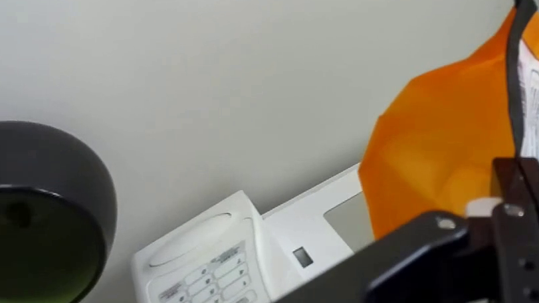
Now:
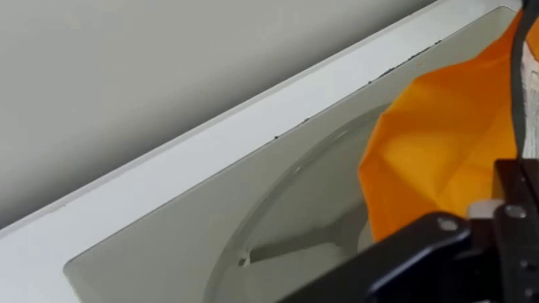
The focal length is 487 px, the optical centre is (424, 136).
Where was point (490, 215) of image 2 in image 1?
on the gripper
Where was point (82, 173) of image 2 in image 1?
[330, 175]
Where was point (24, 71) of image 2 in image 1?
[313, 109]
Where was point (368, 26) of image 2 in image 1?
hidden
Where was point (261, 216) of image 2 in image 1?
hidden
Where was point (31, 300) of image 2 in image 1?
[311, 226]
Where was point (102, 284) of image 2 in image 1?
[341, 231]
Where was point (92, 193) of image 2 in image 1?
[337, 180]
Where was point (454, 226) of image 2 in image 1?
on the gripper
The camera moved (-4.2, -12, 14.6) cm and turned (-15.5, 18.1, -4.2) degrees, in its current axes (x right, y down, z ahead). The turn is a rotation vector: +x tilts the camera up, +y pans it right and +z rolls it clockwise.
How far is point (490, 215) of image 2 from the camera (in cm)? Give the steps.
Same point in image 1: it moves with the camera, so can't triangulate
Depth by eye: about 13.0 cm
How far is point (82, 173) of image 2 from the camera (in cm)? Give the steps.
Same point in image 1: (330, 175)
Lens distortion: small
Without the rotation = (330, 175) rotated by (15.5, -18.1, 4.2) degrees = (152, 23)
Shift in y = 23 - 173 = -150 px
Pixels from centre = 23 - 136 = -113 px
Depth = (focal length * move down - pixels from centre * move ahead) / shift = (487 * (-12) - (-113) * 14.6) / (-150) = (-5844 - (-1649.8)) / (-150) = -4194.2 / (-150) = 28.0 cm
